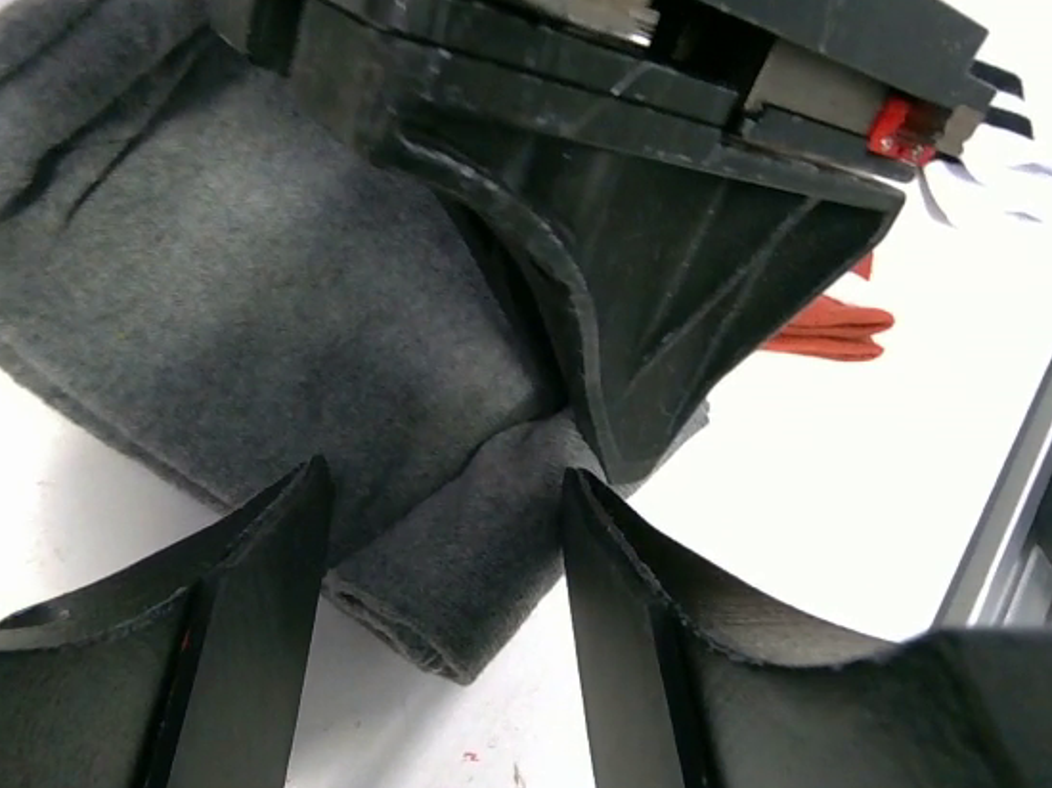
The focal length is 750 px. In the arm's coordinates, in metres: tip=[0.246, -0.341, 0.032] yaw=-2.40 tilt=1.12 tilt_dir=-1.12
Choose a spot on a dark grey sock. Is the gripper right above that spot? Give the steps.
Dark grey sock: at (113, 201)
Where the gripper would land: (412, 484)
Gap right in the picture ≈ -0.062 m
Gap up in the picture ≈ 0.053 m
Picture right, in the arm's axes = (cos(yaw), sin(yaw)) = (cos(-2.40), sin(-2.40)) = (-0.737, -0.675)
Picture up, in the arm's axes = (-sin(yaw), cos(yaw)) = (0.675, -0.737)
Move = gap right × picture right + gap up × picture up = -0.062 × (-0.737, -0.675) + 0.053 × (0.675, -0.737) = (0.081, 0.003) m
Target = tip + move = (0.246, -0.341) + (0.081, 0.003) = (0.327, -0.338) m
Distance to move = √(0.081² + 0.003²) = 0.081 m
Lined up (within 0.02 m)? 0.081 ≥ 0.02, so no
